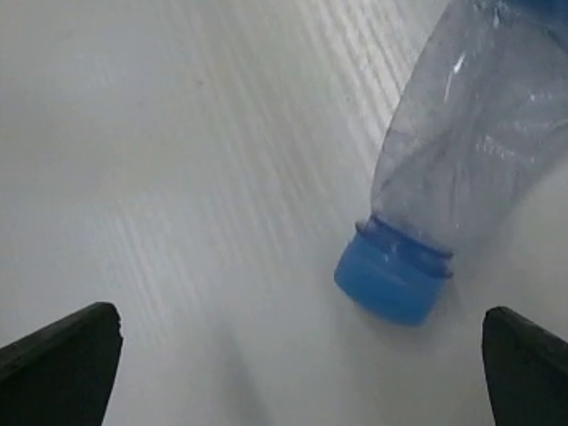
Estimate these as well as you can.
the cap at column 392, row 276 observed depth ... 18.5 centimeters.
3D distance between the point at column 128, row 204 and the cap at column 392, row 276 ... 10.8 centimeters.
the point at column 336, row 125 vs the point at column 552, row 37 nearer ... The point at column 552, row 37.
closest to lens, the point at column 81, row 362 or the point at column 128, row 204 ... The point at column 81, row 362.
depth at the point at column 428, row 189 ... 21.2 centimeters.
